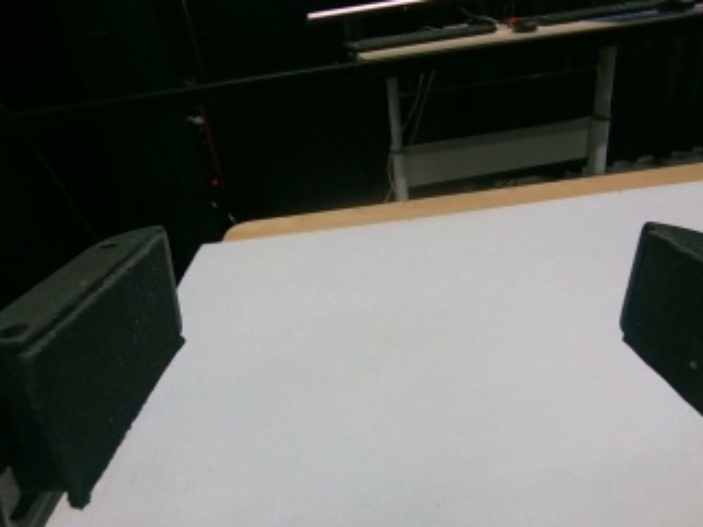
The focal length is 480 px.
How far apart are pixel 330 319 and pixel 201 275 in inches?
6.08

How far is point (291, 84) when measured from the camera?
3.473 feet

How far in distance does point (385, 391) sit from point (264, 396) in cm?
6.9

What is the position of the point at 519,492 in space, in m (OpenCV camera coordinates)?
(0.071, 0.097, 0.197)

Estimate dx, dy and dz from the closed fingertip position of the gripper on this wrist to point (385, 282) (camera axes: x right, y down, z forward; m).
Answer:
(0.014, 0.012, 0.259)

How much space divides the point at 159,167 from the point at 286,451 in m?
1.243

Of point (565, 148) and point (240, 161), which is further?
point (240, 161)

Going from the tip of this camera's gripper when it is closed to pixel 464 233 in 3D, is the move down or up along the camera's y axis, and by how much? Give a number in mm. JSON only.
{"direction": "up", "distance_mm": 29}

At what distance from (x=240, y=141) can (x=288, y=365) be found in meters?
1.892

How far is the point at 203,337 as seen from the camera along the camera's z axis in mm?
338

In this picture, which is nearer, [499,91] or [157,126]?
[157,126]

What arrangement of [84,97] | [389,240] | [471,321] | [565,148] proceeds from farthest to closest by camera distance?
[565,148]
[84,97]
[389,240]
[471,321]

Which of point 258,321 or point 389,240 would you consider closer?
point 258,321

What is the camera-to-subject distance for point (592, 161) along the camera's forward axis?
1.855m

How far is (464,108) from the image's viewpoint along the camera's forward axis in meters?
2.180

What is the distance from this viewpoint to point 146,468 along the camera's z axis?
239 millimetres

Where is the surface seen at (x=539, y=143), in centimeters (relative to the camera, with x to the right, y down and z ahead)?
(74.5, -47.4, 186.6)

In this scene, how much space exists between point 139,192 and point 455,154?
1.172 meters

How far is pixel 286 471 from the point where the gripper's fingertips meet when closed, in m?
0.155

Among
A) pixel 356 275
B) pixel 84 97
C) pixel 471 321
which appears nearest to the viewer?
pixel 471 321

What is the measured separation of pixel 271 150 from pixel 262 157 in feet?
0.160

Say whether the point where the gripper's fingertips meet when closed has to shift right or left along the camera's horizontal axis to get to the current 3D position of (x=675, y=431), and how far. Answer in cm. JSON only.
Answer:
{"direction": "right", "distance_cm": 13.4}

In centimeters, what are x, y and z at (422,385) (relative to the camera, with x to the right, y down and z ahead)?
(4.0, 6.8, 26.3)

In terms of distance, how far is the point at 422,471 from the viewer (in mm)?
214

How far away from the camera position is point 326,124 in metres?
1.977

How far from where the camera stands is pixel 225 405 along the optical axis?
0.272 meters

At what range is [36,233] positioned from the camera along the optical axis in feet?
3.351
